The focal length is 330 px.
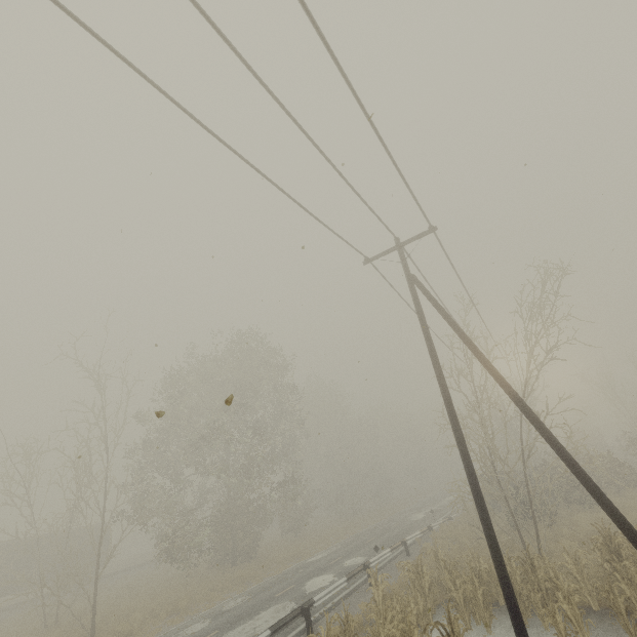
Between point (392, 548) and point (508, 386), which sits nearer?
point (508, 386)

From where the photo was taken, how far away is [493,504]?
82.0ft

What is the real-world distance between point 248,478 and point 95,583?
10.6 meters

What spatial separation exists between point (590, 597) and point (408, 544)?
13.2m

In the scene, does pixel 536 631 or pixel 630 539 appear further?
pixel 536 631

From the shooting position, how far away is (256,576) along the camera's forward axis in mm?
21498

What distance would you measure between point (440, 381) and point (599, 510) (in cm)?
1782

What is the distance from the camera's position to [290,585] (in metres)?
17.2

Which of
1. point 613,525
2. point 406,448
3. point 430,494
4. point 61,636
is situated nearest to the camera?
point 613,525

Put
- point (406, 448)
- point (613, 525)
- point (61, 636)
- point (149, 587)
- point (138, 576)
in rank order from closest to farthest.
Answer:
point (613, 525), point (61, 636), point (149, 587), point (138, 576), point (406, 448)

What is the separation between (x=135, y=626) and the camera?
15.9m

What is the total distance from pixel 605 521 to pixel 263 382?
2454 cm

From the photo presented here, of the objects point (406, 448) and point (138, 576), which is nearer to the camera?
point (138, 576)

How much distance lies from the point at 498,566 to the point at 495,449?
7210mm

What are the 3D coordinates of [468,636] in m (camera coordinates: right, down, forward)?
(4.56, 9.82, 10.02)

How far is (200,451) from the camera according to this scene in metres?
25.5

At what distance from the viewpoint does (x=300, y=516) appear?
113 feet

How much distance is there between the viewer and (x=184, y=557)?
880 inches
